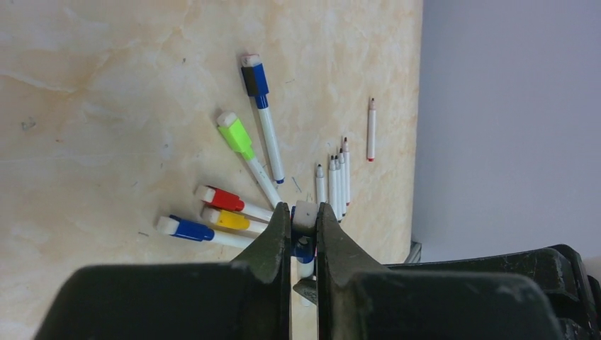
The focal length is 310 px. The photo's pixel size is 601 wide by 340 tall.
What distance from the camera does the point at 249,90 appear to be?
23.3cm

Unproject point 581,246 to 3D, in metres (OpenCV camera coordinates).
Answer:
(0.503, 0.139, 0.552)

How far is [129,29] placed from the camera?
0.162m

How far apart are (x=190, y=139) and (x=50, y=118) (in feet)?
0.245

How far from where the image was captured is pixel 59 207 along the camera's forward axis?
15.0 cm

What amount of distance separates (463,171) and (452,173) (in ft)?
0.072

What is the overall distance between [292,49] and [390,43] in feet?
0.728

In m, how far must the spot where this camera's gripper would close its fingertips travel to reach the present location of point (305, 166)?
0.166

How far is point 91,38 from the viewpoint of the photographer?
0.149 meters

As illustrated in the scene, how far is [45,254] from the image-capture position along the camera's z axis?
14.9cm

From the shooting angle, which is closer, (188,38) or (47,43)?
(47,43)

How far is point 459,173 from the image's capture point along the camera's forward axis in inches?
25.07

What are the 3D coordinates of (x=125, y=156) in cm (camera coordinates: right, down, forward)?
(-10.2, -0.8, 17.2)

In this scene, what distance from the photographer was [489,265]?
15.1cm

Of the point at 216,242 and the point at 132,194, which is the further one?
the point at 216,242

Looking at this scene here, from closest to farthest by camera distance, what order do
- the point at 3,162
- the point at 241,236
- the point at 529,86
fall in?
the point at 3,162, the point at 241,236, the point at 529,86

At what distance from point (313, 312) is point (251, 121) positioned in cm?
26.0

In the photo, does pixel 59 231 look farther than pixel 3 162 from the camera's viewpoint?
Yes

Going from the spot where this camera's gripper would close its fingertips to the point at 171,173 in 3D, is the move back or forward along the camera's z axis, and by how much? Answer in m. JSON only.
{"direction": "forward", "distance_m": 0.047}

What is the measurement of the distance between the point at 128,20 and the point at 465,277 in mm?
193

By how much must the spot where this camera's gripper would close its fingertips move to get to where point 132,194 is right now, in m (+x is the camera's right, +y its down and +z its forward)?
(-0.101, -0.005, 0.029)

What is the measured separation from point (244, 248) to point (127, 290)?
57 mm

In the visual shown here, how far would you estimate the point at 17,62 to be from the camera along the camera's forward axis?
13.0 cm

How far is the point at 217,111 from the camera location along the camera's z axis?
8.52 inches

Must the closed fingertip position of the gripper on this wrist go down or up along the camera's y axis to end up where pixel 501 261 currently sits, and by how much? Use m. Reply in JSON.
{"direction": "down", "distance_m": 0.025}

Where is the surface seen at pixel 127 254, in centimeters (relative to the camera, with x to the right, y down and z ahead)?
(-10.7, 5.1, 18.2)

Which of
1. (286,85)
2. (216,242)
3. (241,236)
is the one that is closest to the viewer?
(216,242)
